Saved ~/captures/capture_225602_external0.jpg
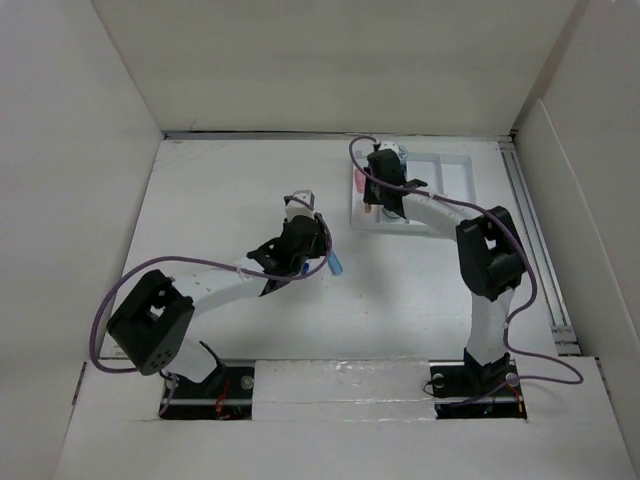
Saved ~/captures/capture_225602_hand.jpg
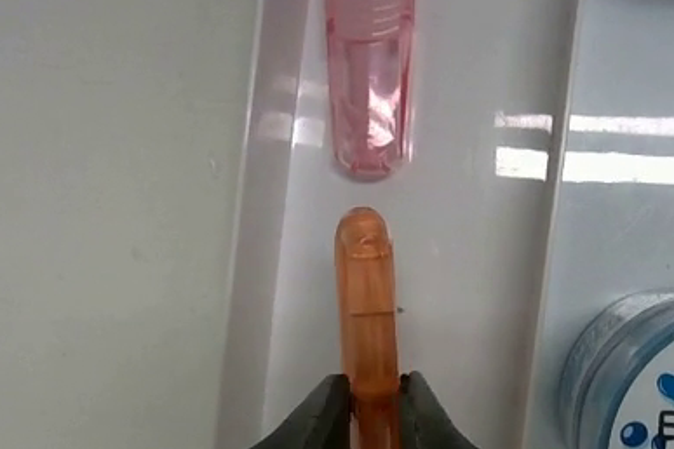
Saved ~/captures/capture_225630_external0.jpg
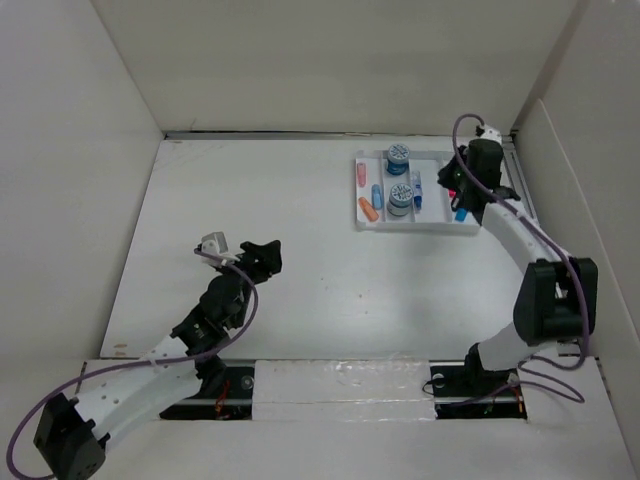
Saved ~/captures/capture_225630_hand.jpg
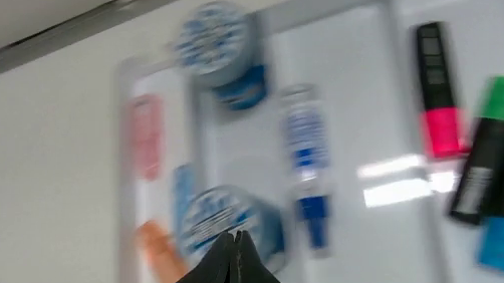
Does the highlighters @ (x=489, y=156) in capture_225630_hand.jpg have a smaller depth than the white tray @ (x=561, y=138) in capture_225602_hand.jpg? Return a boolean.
false
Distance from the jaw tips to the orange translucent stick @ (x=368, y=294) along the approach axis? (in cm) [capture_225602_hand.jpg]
2.2cm
